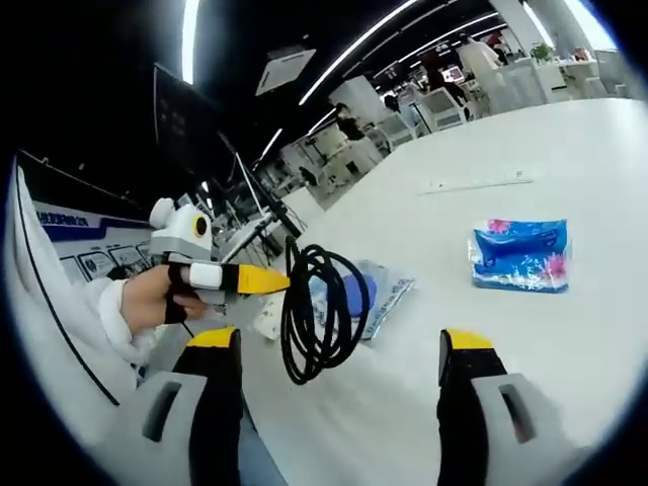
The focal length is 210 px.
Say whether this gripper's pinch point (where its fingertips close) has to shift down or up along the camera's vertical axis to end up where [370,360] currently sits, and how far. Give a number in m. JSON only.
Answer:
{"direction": "down", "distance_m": 0.094}

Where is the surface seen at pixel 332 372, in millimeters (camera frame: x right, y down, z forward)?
(-3, 176, 238)

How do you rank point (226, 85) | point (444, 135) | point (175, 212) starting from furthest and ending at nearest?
1. point (226, 85)
2. point (444, 135)
3. point (175, 212)

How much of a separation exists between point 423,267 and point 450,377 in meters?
0.248

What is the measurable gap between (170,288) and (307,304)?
0.156m

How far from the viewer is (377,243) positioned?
0.436 meters

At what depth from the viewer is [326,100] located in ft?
15.722

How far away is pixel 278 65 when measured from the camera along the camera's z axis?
2.290m

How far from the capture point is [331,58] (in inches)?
125.01

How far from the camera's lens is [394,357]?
0.681 feet

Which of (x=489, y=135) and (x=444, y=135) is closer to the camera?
(x=489, y=135)

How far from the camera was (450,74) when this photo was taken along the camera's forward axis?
2.141m

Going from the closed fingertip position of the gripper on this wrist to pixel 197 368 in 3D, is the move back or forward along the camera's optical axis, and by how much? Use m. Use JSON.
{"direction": "back", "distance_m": 0.065}

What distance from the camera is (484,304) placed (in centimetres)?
18.5

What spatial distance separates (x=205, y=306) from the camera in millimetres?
211

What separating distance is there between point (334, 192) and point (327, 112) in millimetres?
2260

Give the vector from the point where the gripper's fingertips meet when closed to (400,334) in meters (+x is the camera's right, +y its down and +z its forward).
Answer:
(0.068, 0.063, 0.102)

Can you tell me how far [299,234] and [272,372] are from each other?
673 mm

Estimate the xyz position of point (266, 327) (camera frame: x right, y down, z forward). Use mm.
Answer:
(-124, 166, 352)

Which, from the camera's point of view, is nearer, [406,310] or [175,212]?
[175,212]

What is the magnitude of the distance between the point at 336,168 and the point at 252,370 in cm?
486.2

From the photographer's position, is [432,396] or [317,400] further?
[317,400]

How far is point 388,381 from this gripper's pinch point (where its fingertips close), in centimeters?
12.5

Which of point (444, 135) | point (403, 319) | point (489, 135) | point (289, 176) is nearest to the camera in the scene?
point (403, 319)

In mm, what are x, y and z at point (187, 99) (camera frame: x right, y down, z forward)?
(-470, -438, 456)

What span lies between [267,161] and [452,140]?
5275 millimetres

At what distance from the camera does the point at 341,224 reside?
658 millimetres
